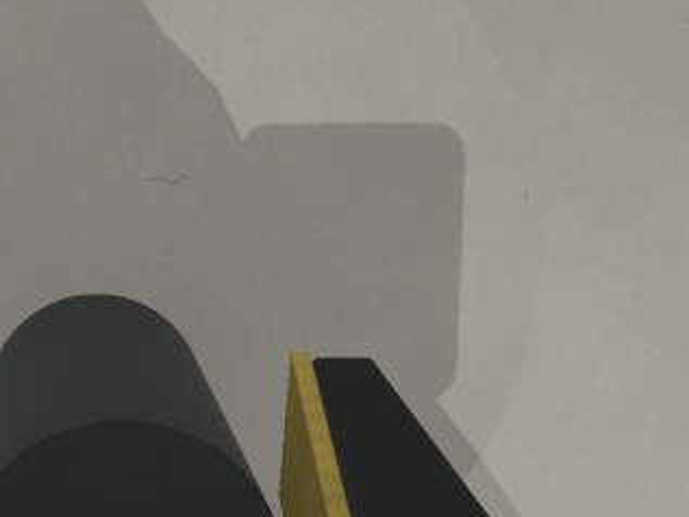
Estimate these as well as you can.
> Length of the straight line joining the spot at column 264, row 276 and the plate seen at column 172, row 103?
approximately 2.4 cm
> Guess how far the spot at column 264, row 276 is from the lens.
approximately 16.2 cm
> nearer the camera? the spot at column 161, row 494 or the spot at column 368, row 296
the spot at column 161, row 494
